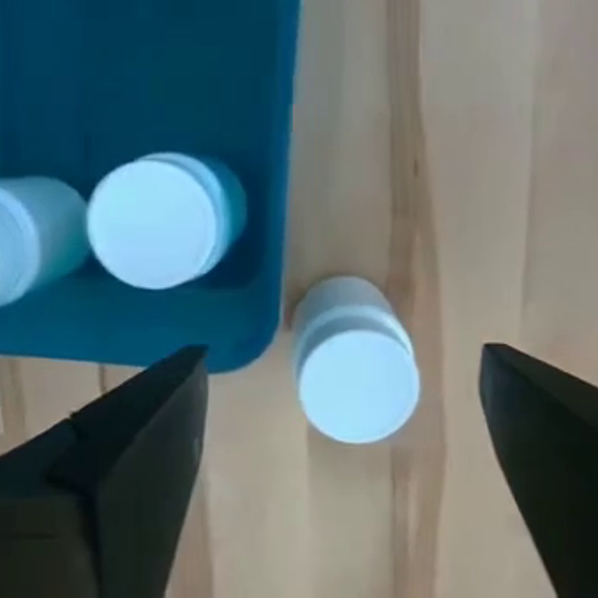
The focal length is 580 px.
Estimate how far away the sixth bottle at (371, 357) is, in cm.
17.4
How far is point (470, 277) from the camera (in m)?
0.23
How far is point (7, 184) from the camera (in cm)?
18.6
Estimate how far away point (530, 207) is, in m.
0.23
